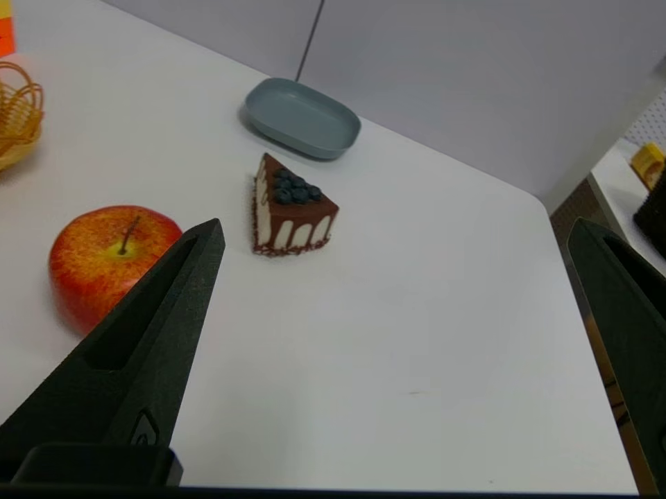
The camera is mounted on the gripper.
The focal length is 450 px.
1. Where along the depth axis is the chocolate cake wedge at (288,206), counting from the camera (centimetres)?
37 cm
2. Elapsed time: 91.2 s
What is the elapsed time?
91.2 s
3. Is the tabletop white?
Yes, it is white.
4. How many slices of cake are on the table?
There is one slice of cake on the table.
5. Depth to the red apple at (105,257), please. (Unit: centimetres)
25 cm
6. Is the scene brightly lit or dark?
Brightly lit
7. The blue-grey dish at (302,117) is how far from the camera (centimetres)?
56 cm
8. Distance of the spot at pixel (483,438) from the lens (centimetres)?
33 cm
